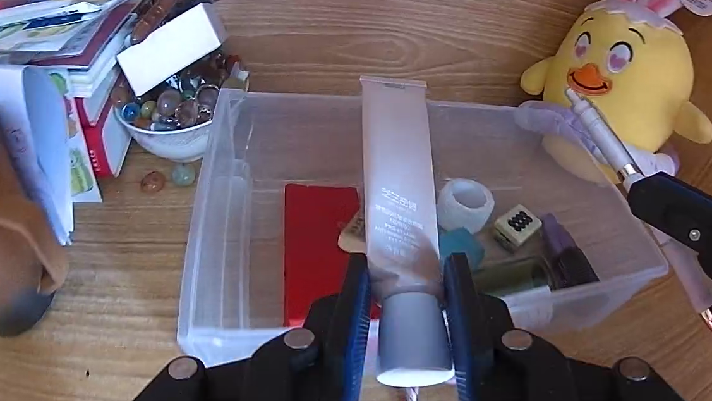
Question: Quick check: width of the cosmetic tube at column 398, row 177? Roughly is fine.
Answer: 24 millimeters

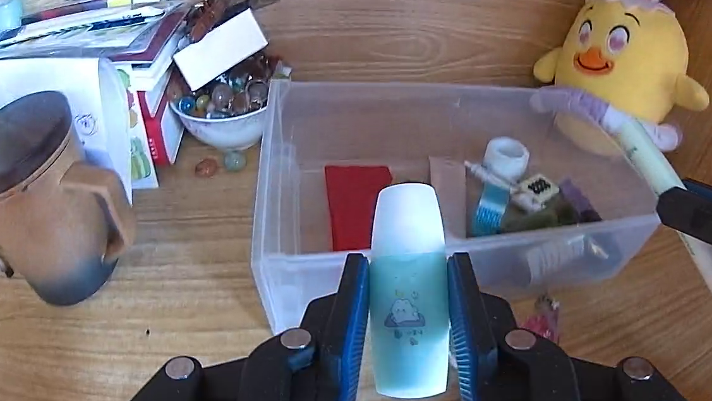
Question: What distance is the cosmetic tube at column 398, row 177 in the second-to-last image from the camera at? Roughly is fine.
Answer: 140 millimeters

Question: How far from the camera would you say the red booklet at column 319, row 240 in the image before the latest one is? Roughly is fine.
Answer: 230 millimeters

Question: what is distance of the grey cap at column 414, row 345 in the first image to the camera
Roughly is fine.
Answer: 97 millimeters

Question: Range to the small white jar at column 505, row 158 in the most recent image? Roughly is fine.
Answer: 322 millimeters

